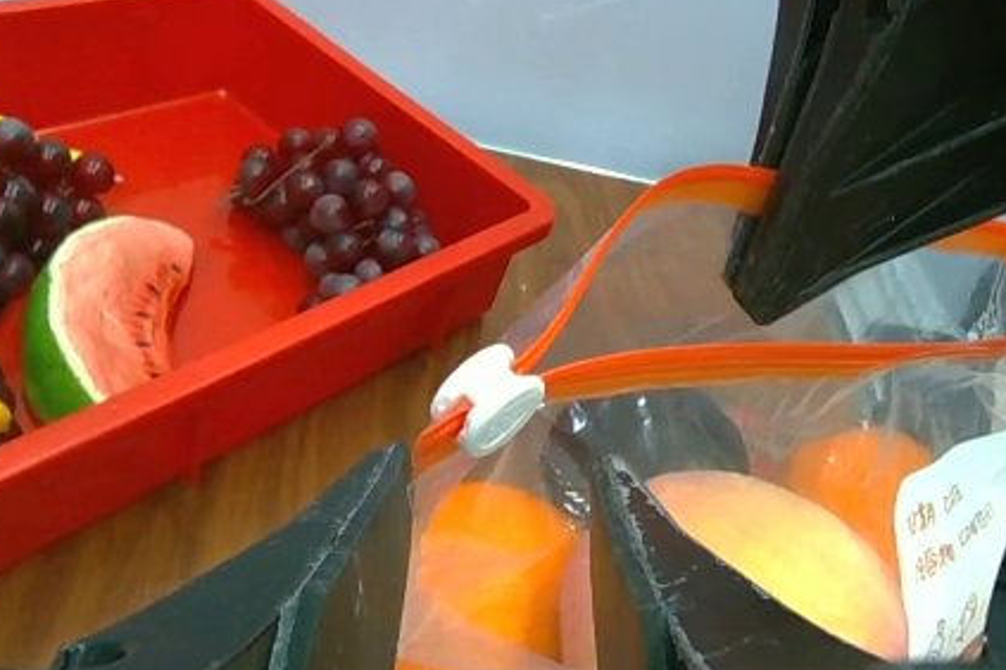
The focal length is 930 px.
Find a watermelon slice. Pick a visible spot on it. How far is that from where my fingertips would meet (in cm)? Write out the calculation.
Where the fingertips would meet: pixel (499, 472), depth ≈ 14.8 cm
Watermelon slice: pixel (103, 298), depth ≈ 41.0 cm
Ahead = object depth - fingertip depth = 41.0 - 14.8 = 26.2 cm
Right of the fingertips ≈ -19.0 cm
Down from the fingertips ≈ -3.4 cm
Distance = sqrt(ahead^2 + right^2 + down^2) = sqrt(26.2^2 + (-19.0)^2 + (-3.4)^2) = 32.5 cm
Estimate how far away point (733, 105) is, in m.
0.727
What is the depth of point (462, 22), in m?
0.674
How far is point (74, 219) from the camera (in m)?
0.451
